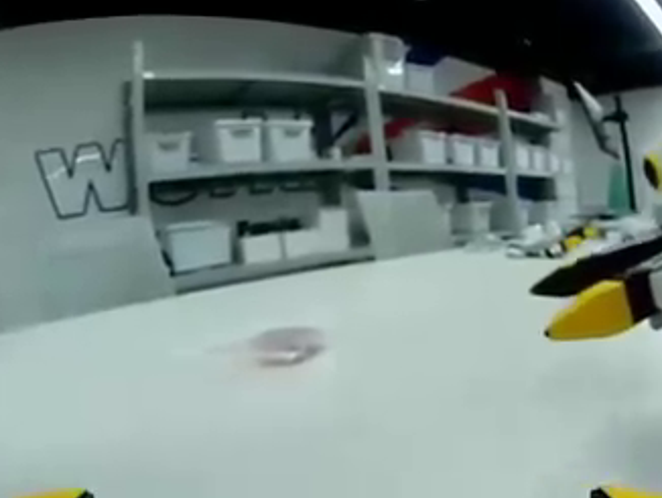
Range to the point at (61, 129)? Tell me briefly.
Answer: 1.88 m, roughly.
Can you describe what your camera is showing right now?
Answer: A blurry, shiny item lies on a white table, with yellow and black gripper tips at the edges and shelves of white bins along the wall behind.
What is the depth value of the tabletop at (352, 472)? Tell me briefly.
Answer: About 0.20 m from the camera.
Check: the point at (283, 344) nearer than 0.8 m to camera? True or false?
Answer: true
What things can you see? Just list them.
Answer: White table, blurry shiny item, shelves, white bins, wall lettering, yellow and black gripper tips
Compared with the point at (202, 190), is the point at (319, 185) farther from the camera? True or false?
Answer: true
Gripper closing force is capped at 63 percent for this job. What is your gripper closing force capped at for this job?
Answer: 63 percent
